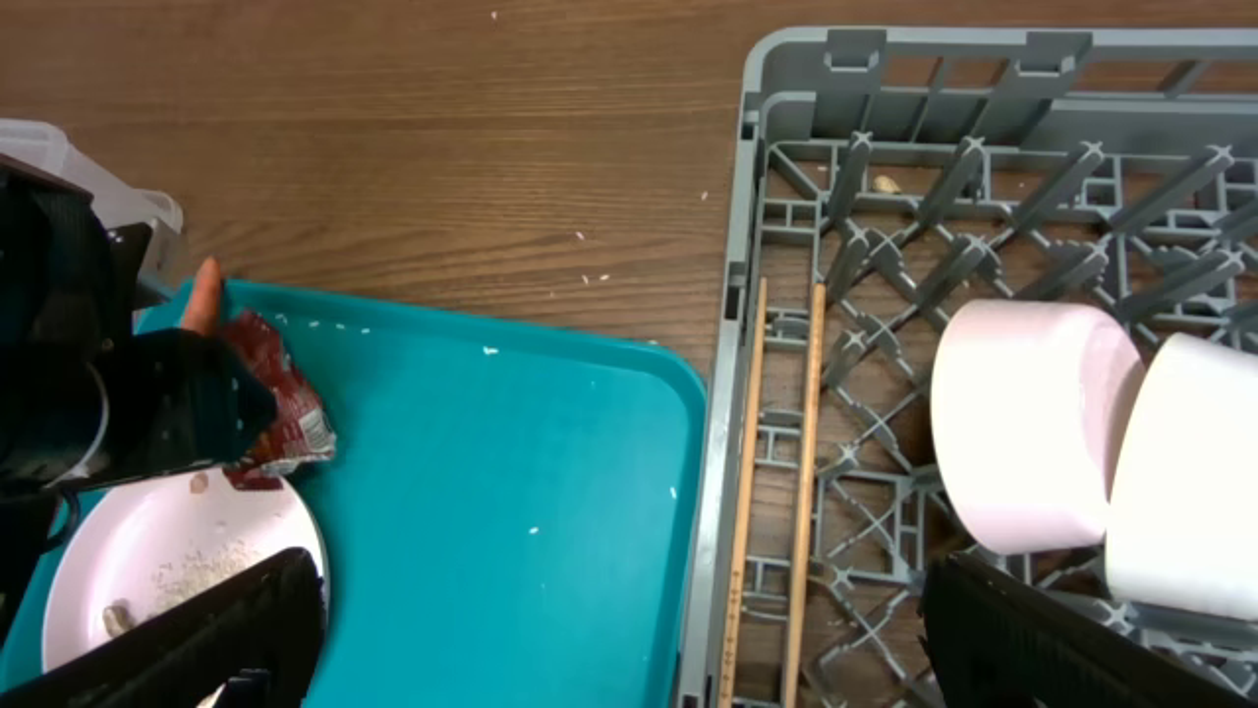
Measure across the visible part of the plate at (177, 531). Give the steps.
Actual span: about 17.4 cm
Edge pixels: (51, 586), (313, 521)
Span in pixels = sqrt((313 - 51)^2 + (586 - 521)^2) = 270 px
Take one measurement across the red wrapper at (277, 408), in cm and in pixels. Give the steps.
Actual span: about 9.0 cm
Edge pixels: (274, 330), (281, 475)
Span in pixels = sqrt((281 - 274)^2 + (475 - 330)^2) = 145 px
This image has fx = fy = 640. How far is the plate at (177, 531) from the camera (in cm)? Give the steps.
Depth = focal length * actual span / span in pixels = 640 * 17.4 / 270 = 41.2 cm
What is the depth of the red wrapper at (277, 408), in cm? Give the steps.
Depth = focal length * actual span / span in pixels = 640 * 9.0 / 145 = 39.7 cm
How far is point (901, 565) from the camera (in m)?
0.332
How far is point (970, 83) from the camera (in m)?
0.356
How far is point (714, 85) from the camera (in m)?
0.451
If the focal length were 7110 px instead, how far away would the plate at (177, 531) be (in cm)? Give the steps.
Depth = focal length * actual span / span in pixels = 7110 * 17.4 / 270 = 458.2 cm
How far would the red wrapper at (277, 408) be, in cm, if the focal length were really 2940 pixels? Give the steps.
Depth = focal length * actual span / span in pixels = 2940 * 9.0 / 145 = 182.5 cm
